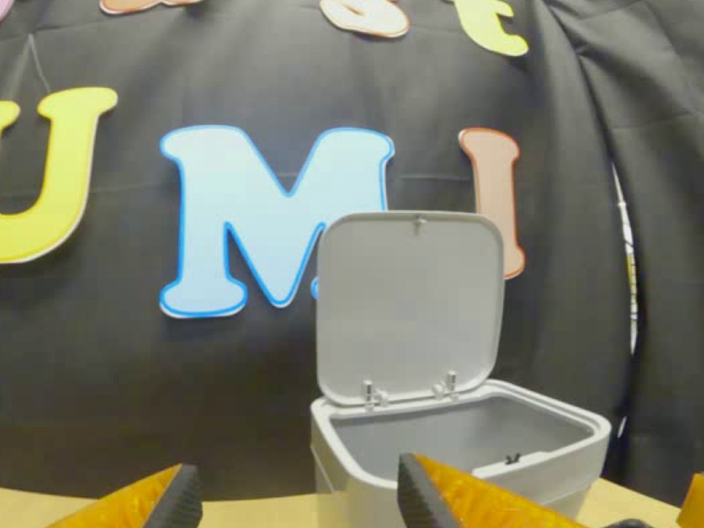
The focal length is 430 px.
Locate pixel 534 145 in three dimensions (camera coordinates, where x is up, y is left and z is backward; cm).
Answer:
(32.7, -45.5, -94.3)

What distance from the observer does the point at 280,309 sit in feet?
2.22

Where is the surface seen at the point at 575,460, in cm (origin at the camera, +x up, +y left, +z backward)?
(-15.3, -16.6, -24.4)

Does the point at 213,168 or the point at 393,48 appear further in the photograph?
the point at 393,48

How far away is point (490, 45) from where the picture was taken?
93.1cm

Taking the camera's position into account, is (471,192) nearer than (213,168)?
No

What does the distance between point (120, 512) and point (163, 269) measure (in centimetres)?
58.1

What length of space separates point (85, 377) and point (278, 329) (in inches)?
13.11

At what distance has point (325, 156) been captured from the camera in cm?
70.7

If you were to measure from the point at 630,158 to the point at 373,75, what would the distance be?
730 millimetres

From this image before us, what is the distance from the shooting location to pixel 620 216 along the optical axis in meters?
0.97

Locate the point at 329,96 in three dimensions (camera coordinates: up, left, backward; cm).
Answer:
(35.9, 3.3, -74.7)

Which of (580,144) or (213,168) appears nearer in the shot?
(213,168)

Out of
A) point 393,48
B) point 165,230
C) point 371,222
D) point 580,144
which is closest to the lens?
point 371,222

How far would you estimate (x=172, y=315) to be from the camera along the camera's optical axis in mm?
616

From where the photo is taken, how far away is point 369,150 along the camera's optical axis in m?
0.74

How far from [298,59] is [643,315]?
1.02 m

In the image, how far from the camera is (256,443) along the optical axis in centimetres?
65.0

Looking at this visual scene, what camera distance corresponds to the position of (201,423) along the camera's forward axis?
621 mm

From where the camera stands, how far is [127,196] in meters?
0.60

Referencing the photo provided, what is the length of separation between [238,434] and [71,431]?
0.29 metres

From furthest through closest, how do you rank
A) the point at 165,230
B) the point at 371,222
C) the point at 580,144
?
1. the point at 580,144
2. the point at 165,230
3. the point at 371,222

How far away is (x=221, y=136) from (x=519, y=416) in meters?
0.62
